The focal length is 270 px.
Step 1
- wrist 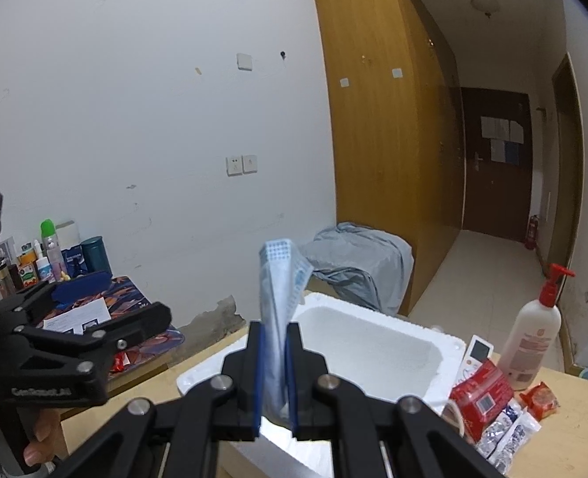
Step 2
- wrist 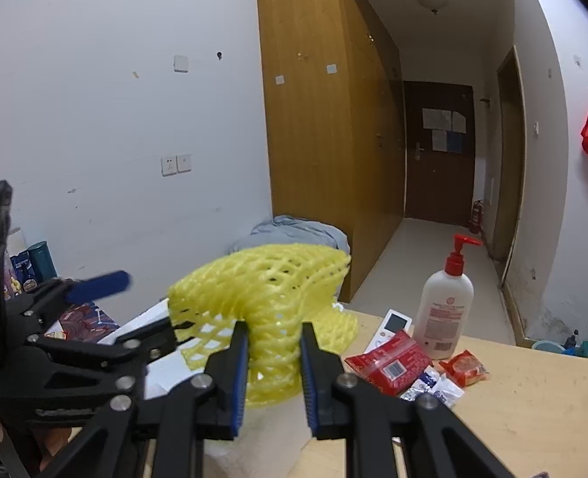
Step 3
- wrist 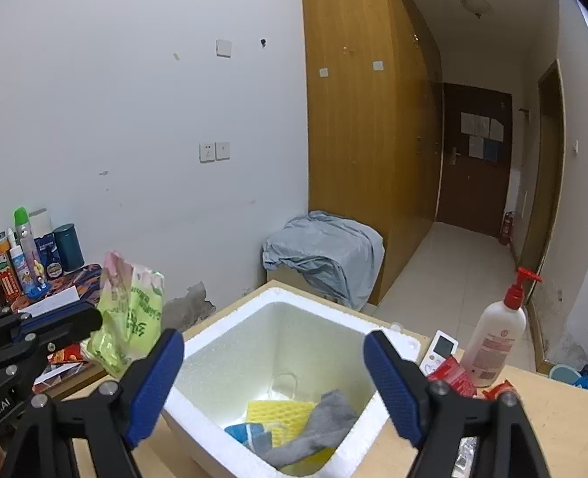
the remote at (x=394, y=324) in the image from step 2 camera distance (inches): 16.9
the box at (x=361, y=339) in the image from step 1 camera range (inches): 9.7
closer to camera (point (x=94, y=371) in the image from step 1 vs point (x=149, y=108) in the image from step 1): point (x=94, y=371) in the image from step 1
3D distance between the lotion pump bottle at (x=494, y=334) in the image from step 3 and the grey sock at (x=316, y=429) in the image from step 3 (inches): 10.8
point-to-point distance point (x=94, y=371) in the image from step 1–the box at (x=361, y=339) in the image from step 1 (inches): 9.1
